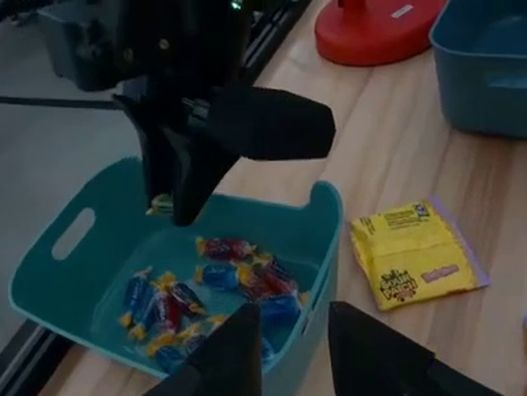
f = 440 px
[request] Find the true width of the yellow packet.
[reply] Somewhere near 72 millimetres.
[request] What depth does the camera see the yellow packet at?
[reply] 299 millimetres or so.
